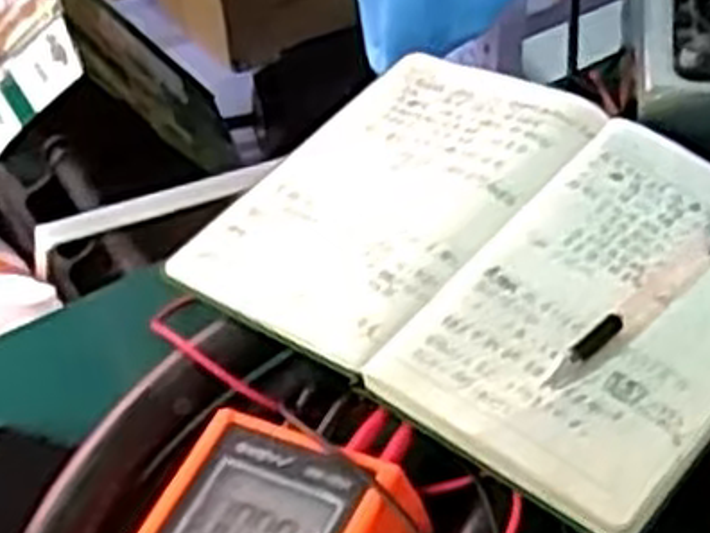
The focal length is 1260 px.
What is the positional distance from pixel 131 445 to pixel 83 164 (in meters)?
0.68

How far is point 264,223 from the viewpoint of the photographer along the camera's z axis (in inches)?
26.65

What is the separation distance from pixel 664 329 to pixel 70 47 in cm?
83.1

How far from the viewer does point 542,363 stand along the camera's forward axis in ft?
1.86

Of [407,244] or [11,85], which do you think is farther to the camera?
[11,85]

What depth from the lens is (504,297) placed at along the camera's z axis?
0.59 metres

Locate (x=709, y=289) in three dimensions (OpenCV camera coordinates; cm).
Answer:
(17.0, 1.1, 59.3)

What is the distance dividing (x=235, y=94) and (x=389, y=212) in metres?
1.20

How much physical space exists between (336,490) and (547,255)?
0.532ft

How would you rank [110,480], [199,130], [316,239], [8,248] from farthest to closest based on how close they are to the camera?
[199,130]
[8,248]
[316,239]
[110,480]

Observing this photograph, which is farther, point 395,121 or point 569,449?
point 395,121

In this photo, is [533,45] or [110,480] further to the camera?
[533,45]

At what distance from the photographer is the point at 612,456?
533mm

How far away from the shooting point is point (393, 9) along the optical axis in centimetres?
83.4

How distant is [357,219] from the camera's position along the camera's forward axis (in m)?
0.66

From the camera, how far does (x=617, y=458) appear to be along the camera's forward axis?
0.53 meters

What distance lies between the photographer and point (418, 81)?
0.73 meters

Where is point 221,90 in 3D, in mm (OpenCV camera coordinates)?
(-194, -256, 1853)

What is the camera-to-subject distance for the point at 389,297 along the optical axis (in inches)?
23.84

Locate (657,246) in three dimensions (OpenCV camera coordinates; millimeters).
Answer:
(149, -10, 613)

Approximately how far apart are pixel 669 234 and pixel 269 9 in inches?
51.11

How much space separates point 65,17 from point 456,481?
858mm

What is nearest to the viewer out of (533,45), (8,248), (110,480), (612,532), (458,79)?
(612,532)
